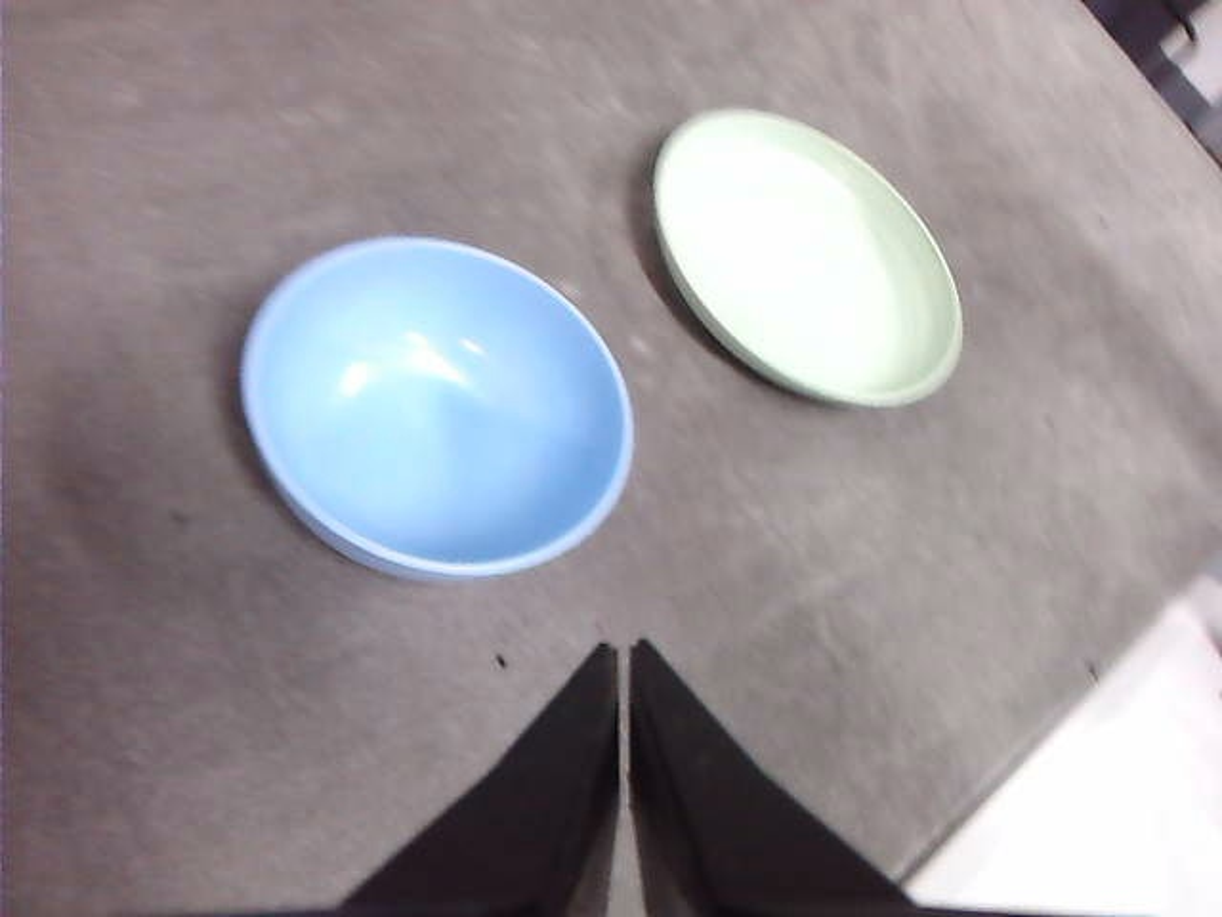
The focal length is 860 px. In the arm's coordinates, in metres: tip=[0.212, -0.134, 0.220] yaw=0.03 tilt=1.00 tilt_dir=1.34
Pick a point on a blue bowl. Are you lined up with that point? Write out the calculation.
Blue bowl: at (442, 405)
Spot straight below the gripper: (401, 882)
Offset right in the image ≈ -0.012 m, ignoring height (the point only appears right of the landing spot because of the viewpoint)
Offset up in the image ≈ 0.171 m
Image right, in the arm's axes = (cos(yaw), sin(yaw)) = (cos(0.03), sin(0.03)) = (1.000, 0.030)
Image up, in the arm's axes = (-sin(yaw), cos(yaw)) = (-0.030, 1.000)
Move = offset right · image right + offset up · image up = -0.012 · (1.000, 0.030) + 0.171 · (-0.030, 1.000) = (-0.017, 0.171) m
Target = tip + move = (0.212, -0.134) + (-0.017, 0.171) = (0.195, 0.037) m
Length of the move = √((-0.017)² + 0.171²) = 0.172 m
Lined up (within 0.02 m)? 0.172 ≥ 0.02, so no
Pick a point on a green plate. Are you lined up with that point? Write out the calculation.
Green plate: at (806, 255)
Spot straight below the gripper: (401, 882)
Offset right in the image ≈ 0.188 m
Offset up in the image ≈ 0.345 m
Image right, in the arm's axes = (cos(yaw), sin(yaw)) = (cos(0.03), sin(0.03)) = (1.000, 0.030)
Image up, in the arm's axes = (-sin(yaw), cos(yaw)) = (-0.030, 1.000)
Move = offset right · image right + offset up · image up = 0.188 · (1.000, 0.030) + 0.345 · (-0.030, 1.000) = (0.178, 0.351) m
Target = tip + move = (0.212, -0.134) + (0.178, 0.351) = (0.390, 0.217) m
Length of the move = √(0.178² + 0.351²) = 0.394 m
Lined up (within 0.02 m)? 0.394 ≥ 0.02, so no
